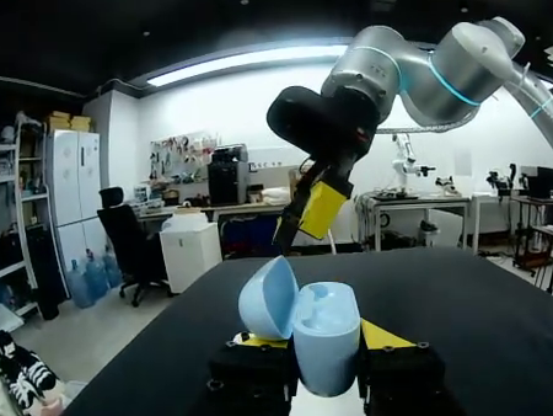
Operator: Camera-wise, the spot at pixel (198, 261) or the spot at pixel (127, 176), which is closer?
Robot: The spot at pixel (198, 261).
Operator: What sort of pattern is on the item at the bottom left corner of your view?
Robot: It has a bold black and white pattern.
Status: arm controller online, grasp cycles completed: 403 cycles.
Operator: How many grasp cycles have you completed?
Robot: 403 cycles.
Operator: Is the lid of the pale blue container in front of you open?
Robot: Yes, its lid is open.
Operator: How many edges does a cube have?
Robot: A cube has twelve edges.
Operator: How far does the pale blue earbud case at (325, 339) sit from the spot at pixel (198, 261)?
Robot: 7.3 feet.
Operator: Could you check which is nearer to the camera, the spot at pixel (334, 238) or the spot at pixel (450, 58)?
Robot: The spot at pixel (450, 58).
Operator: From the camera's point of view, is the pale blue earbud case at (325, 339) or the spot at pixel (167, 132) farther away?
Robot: The spot at pixel (167, 132).
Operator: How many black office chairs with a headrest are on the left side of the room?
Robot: Just one.
